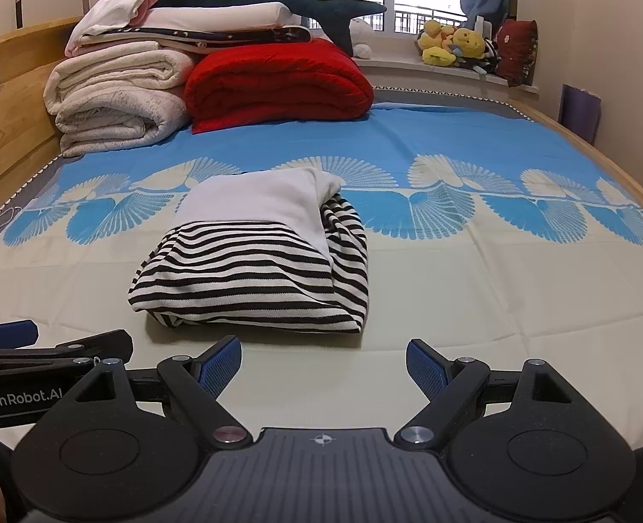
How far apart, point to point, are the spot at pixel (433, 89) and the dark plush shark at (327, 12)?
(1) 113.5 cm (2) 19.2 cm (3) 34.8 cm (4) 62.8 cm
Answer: 4
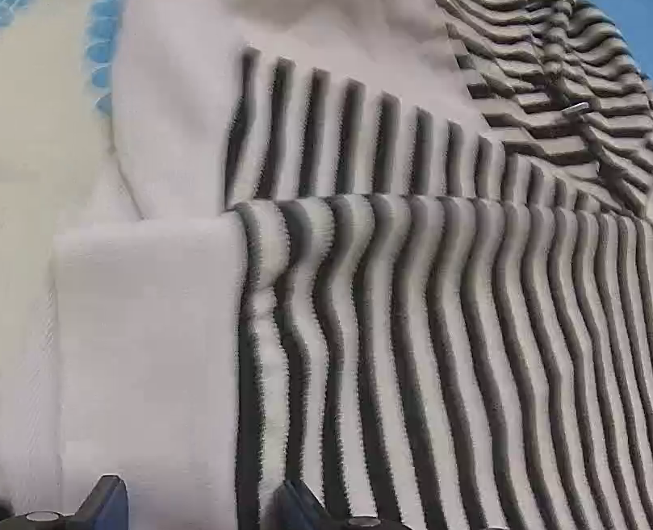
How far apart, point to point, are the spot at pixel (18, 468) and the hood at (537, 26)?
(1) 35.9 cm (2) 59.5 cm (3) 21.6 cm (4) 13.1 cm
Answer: 1
